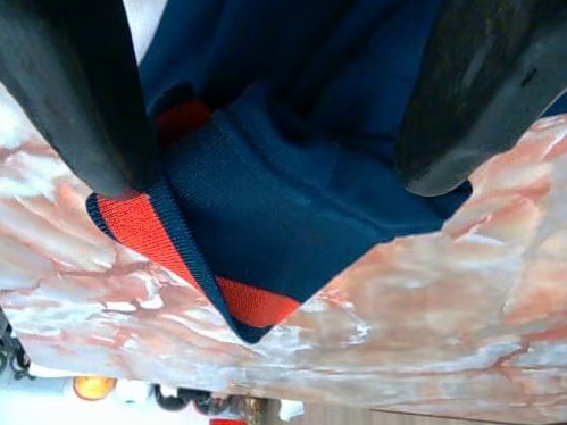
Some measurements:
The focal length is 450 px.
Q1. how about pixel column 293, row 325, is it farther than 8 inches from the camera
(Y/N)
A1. Y

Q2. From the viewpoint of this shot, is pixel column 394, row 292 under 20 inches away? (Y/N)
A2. Y

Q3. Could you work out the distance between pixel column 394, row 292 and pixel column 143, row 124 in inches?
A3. roughly 11.5 inches

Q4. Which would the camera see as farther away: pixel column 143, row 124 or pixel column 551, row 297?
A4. pixel column 551, row 297

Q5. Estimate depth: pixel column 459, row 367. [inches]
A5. roughly 20.7 inches

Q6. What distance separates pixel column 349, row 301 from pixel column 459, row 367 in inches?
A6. roughly 9.6 inches

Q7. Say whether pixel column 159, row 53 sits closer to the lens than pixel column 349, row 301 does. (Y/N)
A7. Y

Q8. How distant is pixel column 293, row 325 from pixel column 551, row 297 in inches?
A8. roughly 8.3 inches

